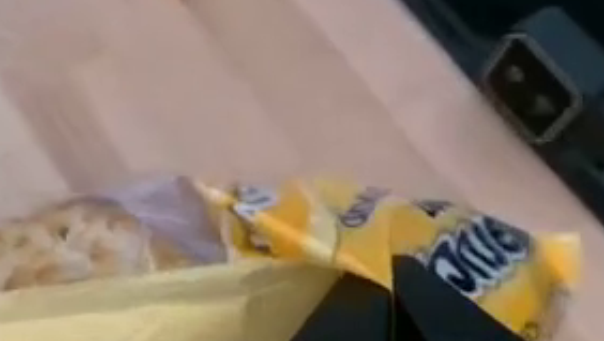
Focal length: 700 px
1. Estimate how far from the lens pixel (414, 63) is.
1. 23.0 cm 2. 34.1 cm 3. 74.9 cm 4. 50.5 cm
2.
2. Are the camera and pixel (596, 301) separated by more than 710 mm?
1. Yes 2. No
2.
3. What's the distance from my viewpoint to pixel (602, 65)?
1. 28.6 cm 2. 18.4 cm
1.
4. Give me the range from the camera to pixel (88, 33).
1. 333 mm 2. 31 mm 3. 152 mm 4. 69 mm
1.
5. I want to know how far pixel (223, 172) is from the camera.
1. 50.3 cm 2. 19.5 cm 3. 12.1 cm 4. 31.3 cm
4.
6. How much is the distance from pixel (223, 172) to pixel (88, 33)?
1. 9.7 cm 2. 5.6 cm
1.
